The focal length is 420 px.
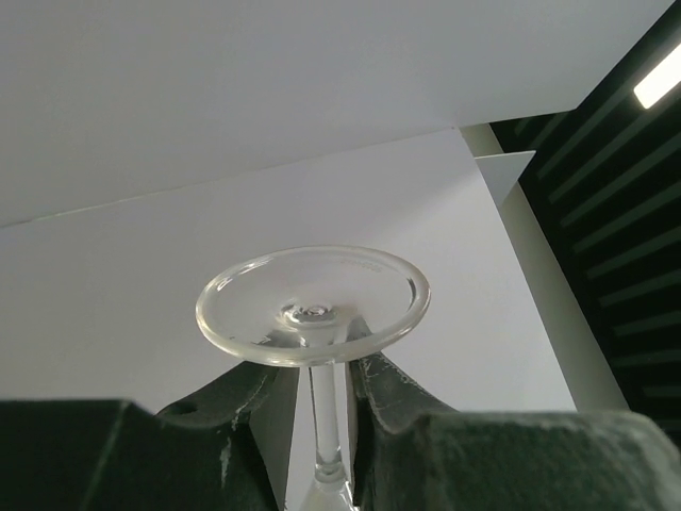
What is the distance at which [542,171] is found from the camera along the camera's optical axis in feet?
7.145

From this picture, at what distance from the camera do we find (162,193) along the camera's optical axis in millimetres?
724

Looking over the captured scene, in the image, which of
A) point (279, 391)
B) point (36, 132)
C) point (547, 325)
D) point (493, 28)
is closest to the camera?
point (279, 391)

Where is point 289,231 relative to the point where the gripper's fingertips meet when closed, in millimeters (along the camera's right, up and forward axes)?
(-89, 73, 572)

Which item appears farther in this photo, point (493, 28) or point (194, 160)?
point (194, 160)

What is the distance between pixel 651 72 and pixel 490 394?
56.00 inches

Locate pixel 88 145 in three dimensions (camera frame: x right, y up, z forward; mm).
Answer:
(-364, 161, 581)

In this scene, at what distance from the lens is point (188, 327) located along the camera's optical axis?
649 millimetres

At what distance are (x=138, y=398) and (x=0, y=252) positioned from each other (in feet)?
1.109

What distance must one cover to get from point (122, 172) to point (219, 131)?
172 mm

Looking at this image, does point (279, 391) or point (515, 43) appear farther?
point (515, 43)

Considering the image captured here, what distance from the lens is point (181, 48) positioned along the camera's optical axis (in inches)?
19.32

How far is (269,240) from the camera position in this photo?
0.712 m

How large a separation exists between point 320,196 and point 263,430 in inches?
27.16

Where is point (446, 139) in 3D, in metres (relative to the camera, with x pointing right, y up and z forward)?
(0.194, 0.230, 0.799)

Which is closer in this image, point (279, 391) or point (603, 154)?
point (279, 391)

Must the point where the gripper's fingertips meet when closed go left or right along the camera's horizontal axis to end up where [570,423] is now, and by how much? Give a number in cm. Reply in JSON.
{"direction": "right", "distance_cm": 2.6}

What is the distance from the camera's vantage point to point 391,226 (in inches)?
29.07

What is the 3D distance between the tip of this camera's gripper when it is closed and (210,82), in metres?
0.507

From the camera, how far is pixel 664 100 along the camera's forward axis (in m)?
1.430

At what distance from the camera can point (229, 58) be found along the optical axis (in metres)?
0.522

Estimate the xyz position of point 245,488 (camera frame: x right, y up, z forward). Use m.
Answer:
(-0.015, -0.033, 0.060)

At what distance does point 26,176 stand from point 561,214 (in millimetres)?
2188

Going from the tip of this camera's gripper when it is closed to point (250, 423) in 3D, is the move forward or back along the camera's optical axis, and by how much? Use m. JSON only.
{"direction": "back", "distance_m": 0.085}

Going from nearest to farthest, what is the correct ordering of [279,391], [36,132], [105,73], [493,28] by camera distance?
[279,391] → [105,73] → [36,132] → [493,28]

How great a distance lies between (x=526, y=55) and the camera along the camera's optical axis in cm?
68.5

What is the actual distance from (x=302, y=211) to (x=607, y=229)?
1684mm
